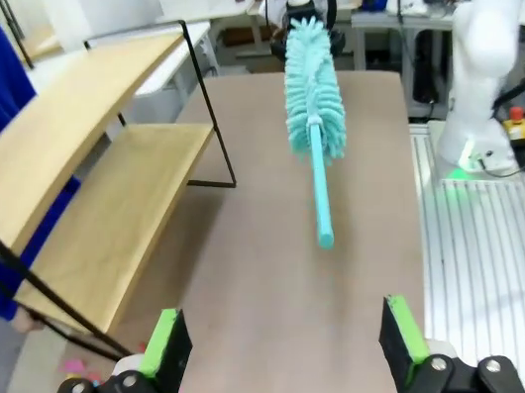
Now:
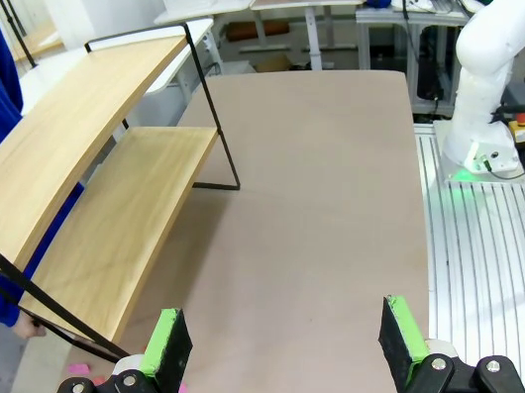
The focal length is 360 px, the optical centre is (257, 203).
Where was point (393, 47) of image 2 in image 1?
[389, 51]
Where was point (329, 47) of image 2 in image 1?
hidden
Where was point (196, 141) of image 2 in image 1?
[192, 137]
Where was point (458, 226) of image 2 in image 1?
[453, 224]
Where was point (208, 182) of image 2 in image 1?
[204, 180]
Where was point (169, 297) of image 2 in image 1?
[165, 290]
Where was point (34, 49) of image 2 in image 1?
[32, 51]
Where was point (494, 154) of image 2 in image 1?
[489, 153]
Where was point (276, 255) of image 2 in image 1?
[272, 251]
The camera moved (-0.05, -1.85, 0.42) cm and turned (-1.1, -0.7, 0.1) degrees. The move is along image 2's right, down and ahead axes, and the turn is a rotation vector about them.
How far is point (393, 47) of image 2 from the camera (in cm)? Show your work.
Match in image 1: (389, 51)
Lens distortion: too large to triangulate
Depth: about 240.2 cm
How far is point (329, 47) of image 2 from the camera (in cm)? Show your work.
Match in image 1: hidden, so can't triangulate
Depth: about 302.2 cm
